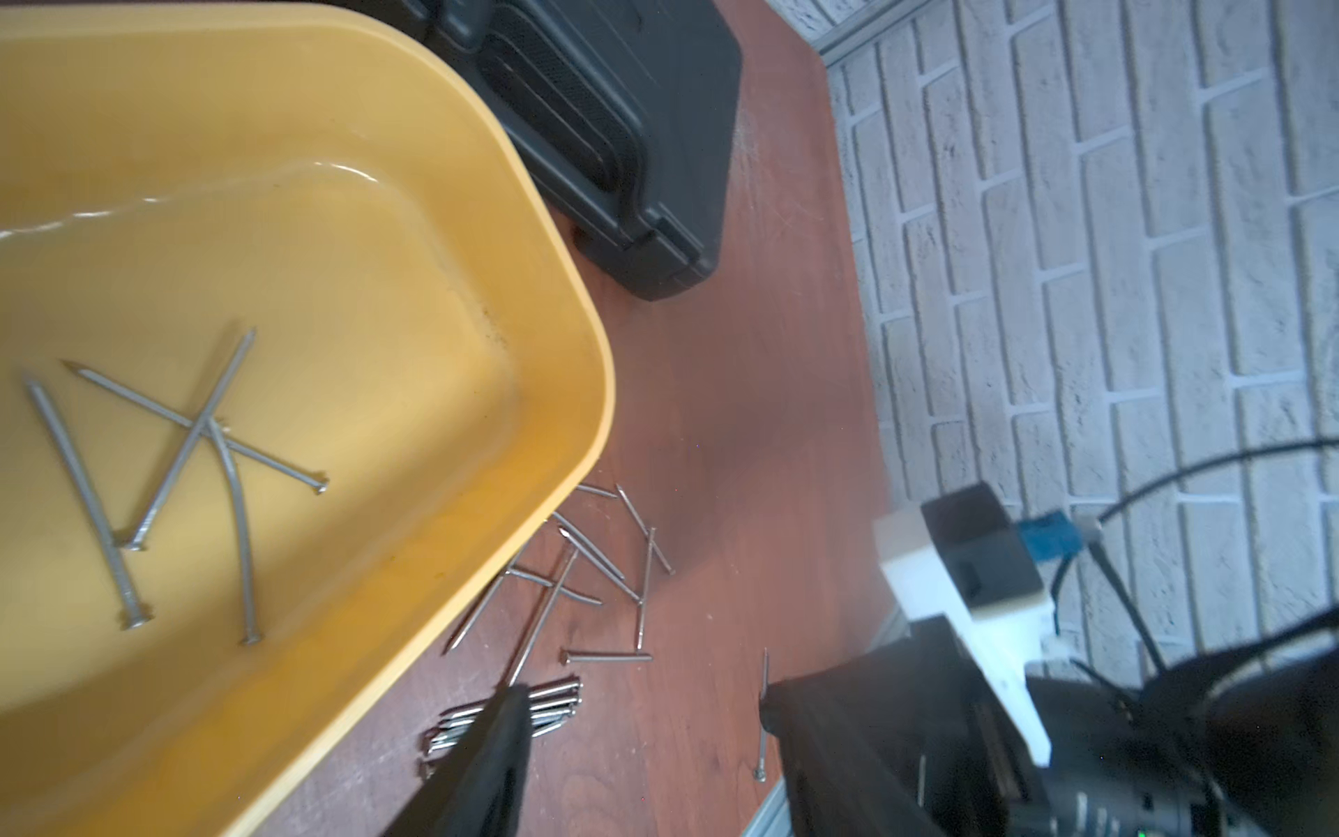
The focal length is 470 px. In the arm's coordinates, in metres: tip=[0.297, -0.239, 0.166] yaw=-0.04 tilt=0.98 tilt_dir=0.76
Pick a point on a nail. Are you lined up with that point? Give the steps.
Nail: at (132, 545)
Where the gripper would land if lowered straight down: (400, 606)
Offset right in the picture ≈ -0.080 m
Offset up in the picture ≈ 0.027 m
Picture right, in the arm's axes = (cos(yaw), sin(yaw)) = (cos(-0.04), sin(-0.04)) = (0.999, -0.040)
Picture up, in the arm's axes = (-sin(yaw), cos(yaw)) = (0.040, 0.999)
Move = offset right × picture right + offset up × picture up = -0.080 × (0.999, -0.040) + 0.027 × (0.040, 0.999) = (-0.079, 0.030) m
Target = tip + move = (0.297, -0.239) + (-0.079, 0.030) = (0.218, -0.209) m
Distance to move = √((-0.079)² + 0.030²) = 0.085 m
Lined up (within 0.02 m)? 0.085 ≥ 0.02, so no
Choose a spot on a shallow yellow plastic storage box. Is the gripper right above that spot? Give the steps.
Shallow yellow plastic storage box: at (253, 167)
Where the gripper would land if lowered straight down: (400, 606)
Offset right in the picture ≈ -0.066 m
Offset up in the picture ≈ 0.153 m
Picture right, in the arm's axes = (cos(yaw), sin(yaw)) = (cos(-0.04), sin(-0.04)) = (0.999, -0.040)
Picture up, in the arm's axes = (-sin(yaw), cos(yaw)) = (0.040, 0.999)
Move = offset right × picture right + offset up × picture up = -0.066 × (0.999, -0.040) + 0.153 × (0.040, 0.999) = (-0.060, 0.155) m
Target = tip + move = (0.297, -0.239) + (-0.060, 0.155) = (0.237, -0.084) m
Distance to move = √((-0.060)² + 0.155²) = 0.166 m
Lined up (within 0.02 m)? 0.166 ≥ 0.02, so no
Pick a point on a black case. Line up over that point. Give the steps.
Black case: at (607, 82)
Where the gripper would land if lowered straight down: (400, 606)
Offset right in the picture ≈ 0.052 m
Offset up in the picture ≈ 0.230 m
Picture right, in the arm's axes = (cos(yaw), sin(yaw)) = (cos(-0.04), sin(-0.04)) = (0.999, -0.040)
Picture up, in the arm's axes = (-sin(yaw), cos(yaw)) = (0.040, 0.999)
Move = offset right × picture right + offset up × picture up = 0.052 × (0.999, -0.040) + 0.230 × (0.040, 0.999) = (0.061, 0.228) m
Target = tip + move = (0.297, -0.239) + (0.061, 0.228) = (0.358, -0.011) m
Distance to move = √(0.061² + 0.228²) = 0.236 m
Already lined up (within 0.02 m)? 0.236 ≥ 0.02, so no
